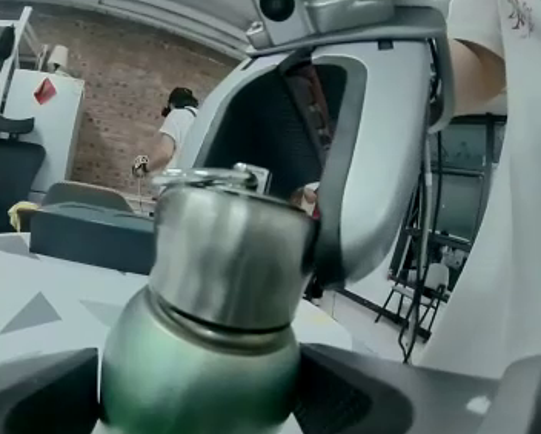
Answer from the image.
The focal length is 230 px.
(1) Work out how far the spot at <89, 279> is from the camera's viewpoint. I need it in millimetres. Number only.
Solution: 225
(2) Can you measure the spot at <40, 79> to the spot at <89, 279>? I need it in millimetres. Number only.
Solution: 1772
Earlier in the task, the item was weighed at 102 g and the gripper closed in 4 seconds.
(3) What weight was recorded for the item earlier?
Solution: The recorded weight was 102 g.
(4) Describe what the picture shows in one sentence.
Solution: A gripper holds a bottle with a metal lid above a pale patterned surface, with a person in a white top and a brick wall in the background.
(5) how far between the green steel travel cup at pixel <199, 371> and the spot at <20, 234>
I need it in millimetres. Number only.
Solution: 458
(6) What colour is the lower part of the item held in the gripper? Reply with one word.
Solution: Green
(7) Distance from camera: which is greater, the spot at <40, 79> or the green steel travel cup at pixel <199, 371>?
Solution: spot at <40, 79>
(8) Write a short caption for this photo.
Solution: Gripper holding a metal-topped bottle
